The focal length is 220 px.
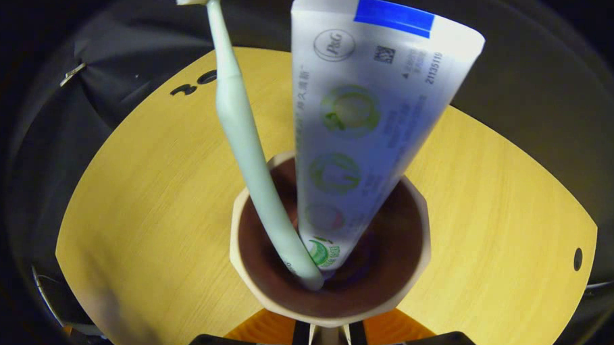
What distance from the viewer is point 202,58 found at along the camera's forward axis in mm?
436

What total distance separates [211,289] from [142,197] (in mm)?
184

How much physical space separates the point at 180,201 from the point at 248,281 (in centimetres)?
21.7

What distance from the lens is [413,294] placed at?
16.5 cm

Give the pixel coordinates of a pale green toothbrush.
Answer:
[245, 132]

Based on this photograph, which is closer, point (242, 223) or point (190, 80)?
point (242, 223)

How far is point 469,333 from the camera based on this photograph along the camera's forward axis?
0.123m

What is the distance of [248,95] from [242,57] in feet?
0.570

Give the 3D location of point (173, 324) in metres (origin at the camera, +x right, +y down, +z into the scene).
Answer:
(-0.172, 0.200, 0.161)

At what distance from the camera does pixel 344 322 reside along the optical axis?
0.069 metres

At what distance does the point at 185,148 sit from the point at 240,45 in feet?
1.106

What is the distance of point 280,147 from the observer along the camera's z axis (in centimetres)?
26.5

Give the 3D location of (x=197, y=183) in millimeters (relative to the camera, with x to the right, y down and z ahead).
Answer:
(-139, 13, 251)

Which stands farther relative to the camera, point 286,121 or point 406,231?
point 286,121

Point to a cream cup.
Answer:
(329, 308)

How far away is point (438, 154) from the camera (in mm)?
244

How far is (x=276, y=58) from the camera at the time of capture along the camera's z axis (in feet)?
1.255

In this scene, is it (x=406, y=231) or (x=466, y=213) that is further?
(x=466, y=213)

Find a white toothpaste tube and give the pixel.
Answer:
(366,112)

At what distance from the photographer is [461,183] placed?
0.220 meters
